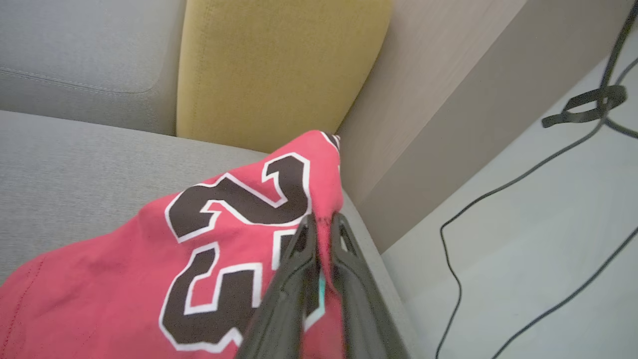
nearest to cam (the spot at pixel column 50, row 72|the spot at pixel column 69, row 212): The spot at pixel column 69, row 212
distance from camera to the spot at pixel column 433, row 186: 43.2 cm
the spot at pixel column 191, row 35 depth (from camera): 31.5 cm
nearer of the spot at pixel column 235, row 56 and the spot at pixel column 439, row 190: The spot at pixel column 235, row 56
